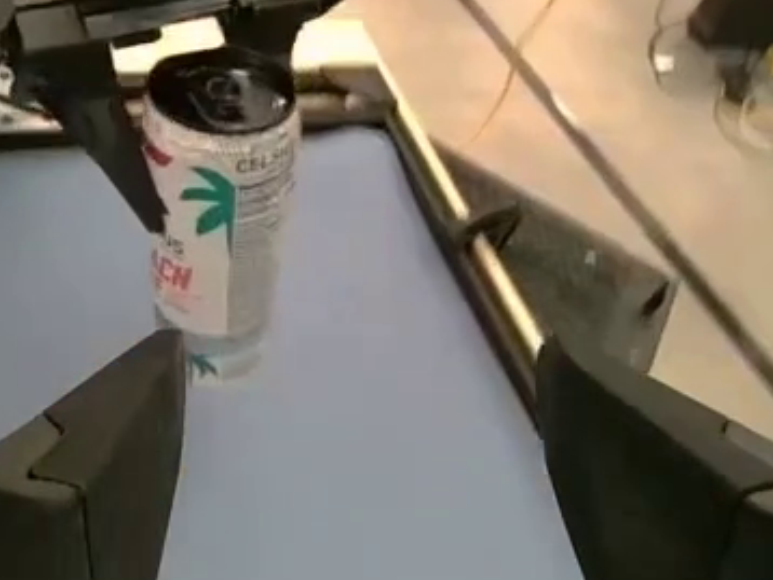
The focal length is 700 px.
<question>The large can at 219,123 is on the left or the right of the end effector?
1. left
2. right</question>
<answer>1. left</answer>
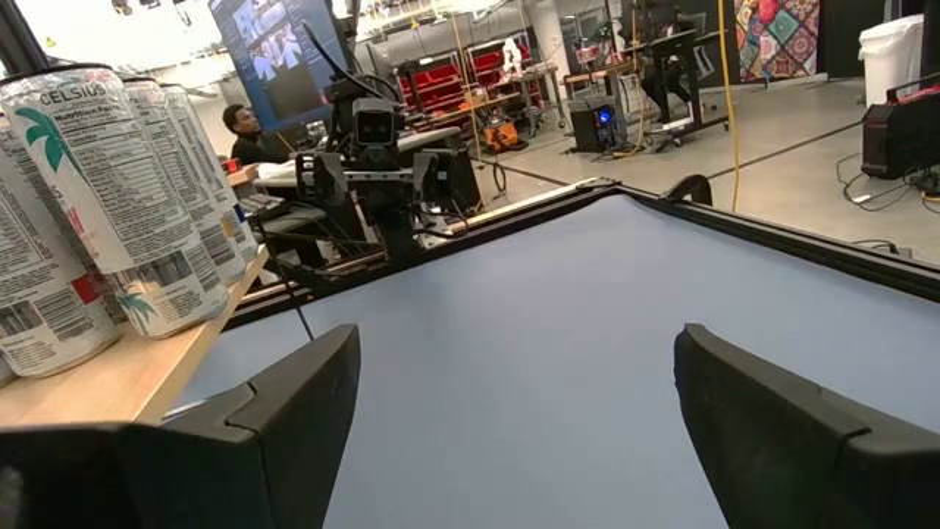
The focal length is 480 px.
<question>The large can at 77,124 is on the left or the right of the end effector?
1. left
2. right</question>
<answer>1. left</answer>
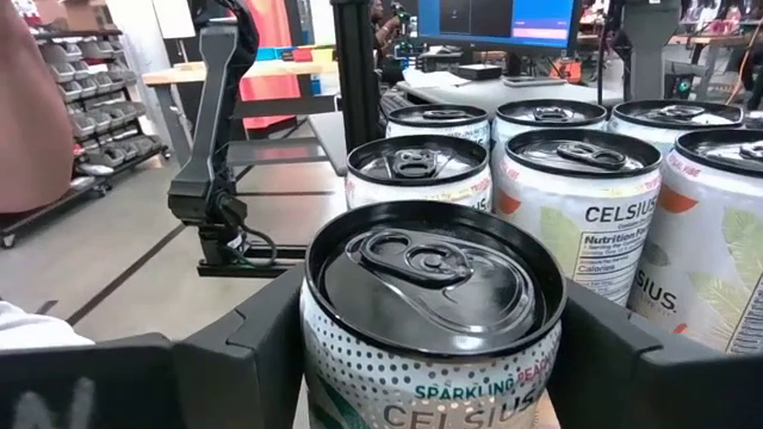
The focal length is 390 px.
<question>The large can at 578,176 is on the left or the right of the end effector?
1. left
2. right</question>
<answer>2. right</answer>
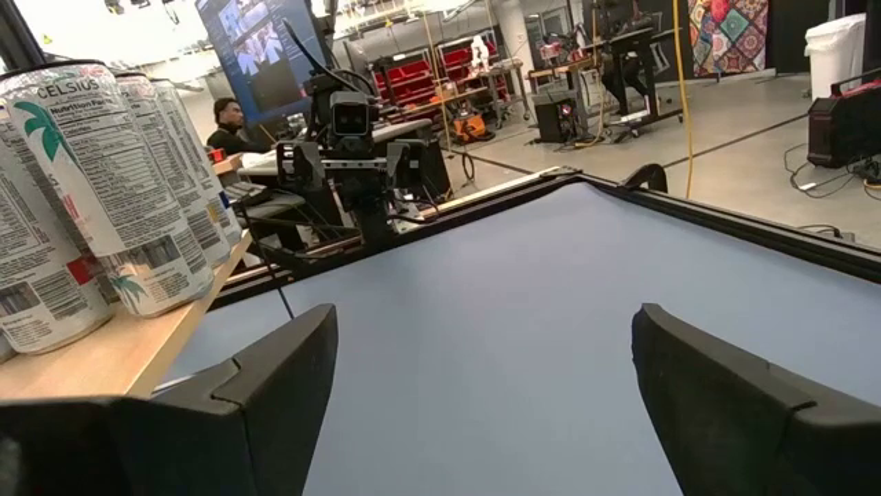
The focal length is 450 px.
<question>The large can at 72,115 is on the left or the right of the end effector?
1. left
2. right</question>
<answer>1. left</answer>
